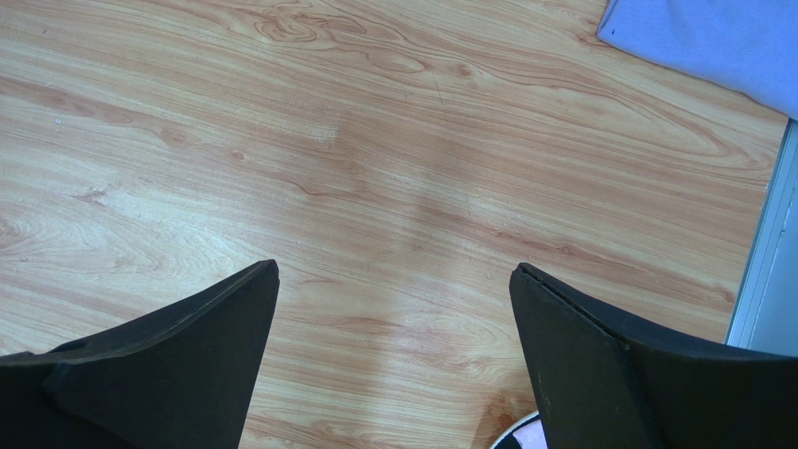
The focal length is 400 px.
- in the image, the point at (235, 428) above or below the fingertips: Below.
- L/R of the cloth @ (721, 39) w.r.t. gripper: Right.
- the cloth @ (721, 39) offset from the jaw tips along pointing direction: 21.0 centimetres.
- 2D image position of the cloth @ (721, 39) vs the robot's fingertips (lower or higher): Higher.
